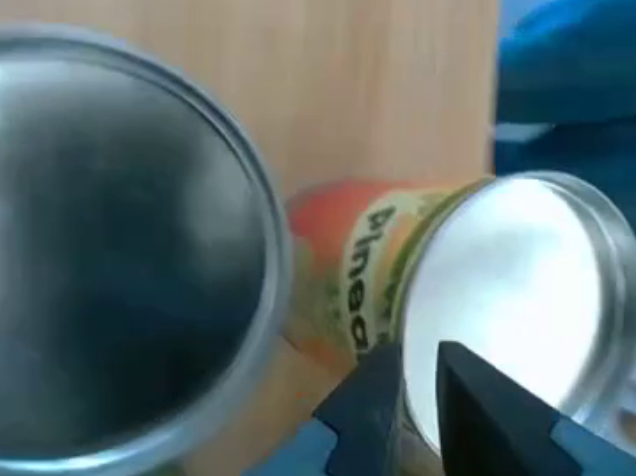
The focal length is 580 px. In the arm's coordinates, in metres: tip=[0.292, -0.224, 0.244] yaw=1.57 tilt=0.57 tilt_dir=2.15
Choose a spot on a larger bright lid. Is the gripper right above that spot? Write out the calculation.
Larger bright lid: at (25, 258)
Going straight down, the gripper lands at: (342, 338)
Error right in the image ≈ -0.064 m
Error up in the image ≈ 0.021 m
Image right, in the arm's axes = (cos(yaw), sin(yaw)) = (cos(1.57), sin(1.57)) = (0.001, 1.000)
Image up, in the arm's axes = (-sin(yaw), cos(yaw)) = (-1.000, 0.001)
Move = error right × image right + error up × image up = -0.064 × (0.001, 1.000) + 0.021 × (-1.000, 0.001) = (-0.021, -0.064) m
Target = tip + move = (0.292, -0.224) + (-0.021, -0.064) = (0.271, -0.288) m
Distance to move = √((-0.021)² + (-0.064)²) = 0.067 m
Lined up (within 0.02 m)? 0.067 ≥ 0.02, so no
